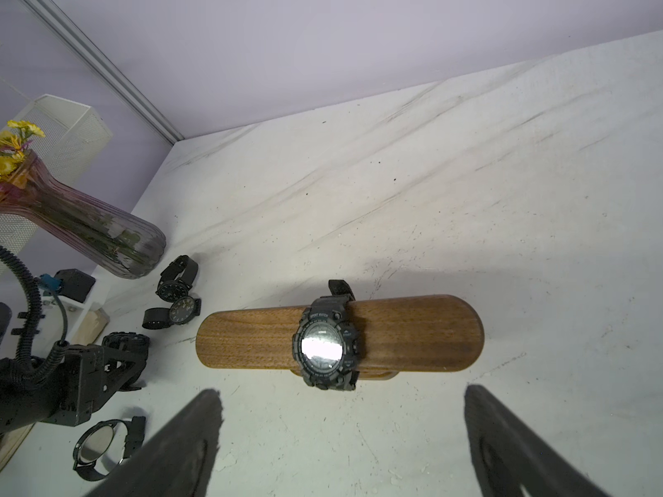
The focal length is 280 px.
In camera coordinates, the point at (349, 474) has a depth of 24.7 cm.
Of the point at (556, 334) and the point at (536, 119), the one in front from the camera's view is the point at (556, 334).
The distance between the lens and the point at (184, 418) is 8.0 cm.
From where the picture was taken, the point at (56, 205) is about 41.3 cm away.
